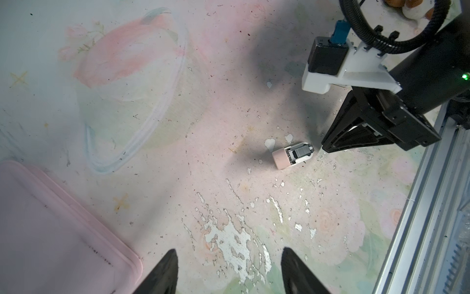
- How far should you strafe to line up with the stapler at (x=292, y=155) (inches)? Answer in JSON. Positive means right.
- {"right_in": 3.9}
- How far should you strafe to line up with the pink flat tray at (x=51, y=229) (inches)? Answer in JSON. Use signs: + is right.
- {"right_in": -7.8}
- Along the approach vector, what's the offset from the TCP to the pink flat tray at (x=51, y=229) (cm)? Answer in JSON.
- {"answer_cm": 7.4}
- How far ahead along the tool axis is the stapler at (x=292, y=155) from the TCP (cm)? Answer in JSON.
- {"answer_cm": 16.0}
